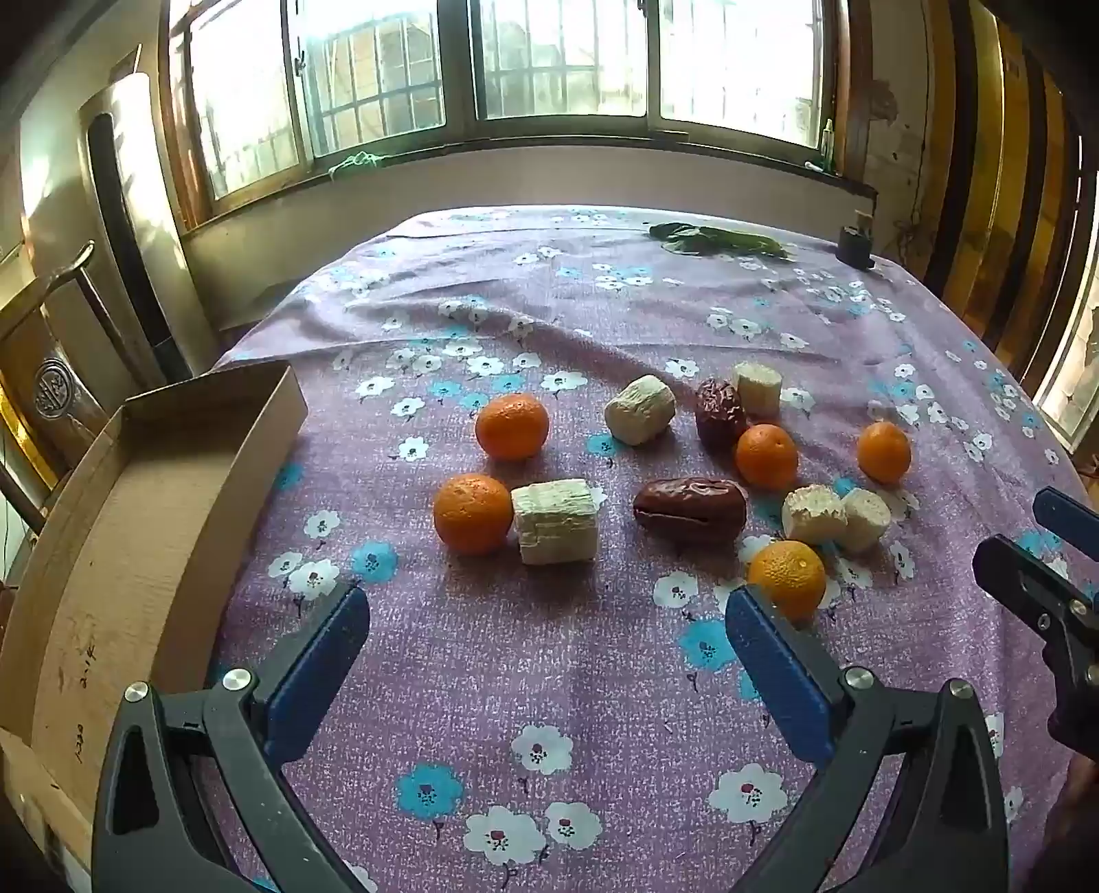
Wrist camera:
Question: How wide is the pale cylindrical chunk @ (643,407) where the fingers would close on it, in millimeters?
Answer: Side to side, the width of the pale cylindrical chunk @ (643,407) is about 40 millimetres.

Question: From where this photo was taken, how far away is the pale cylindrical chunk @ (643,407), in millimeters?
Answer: The estimated depth of the pale cylindrical chunk @ (643,407) from the camera is 209 millimetres.

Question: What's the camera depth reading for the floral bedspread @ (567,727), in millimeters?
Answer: From the viewpoint of this photo, the floral bedspread is 125 millimetres away.

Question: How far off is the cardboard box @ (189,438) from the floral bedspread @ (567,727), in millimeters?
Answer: The floral bedspread @ (567,727) and the cardboard box @ (189,438) are 313 millimetres apart.

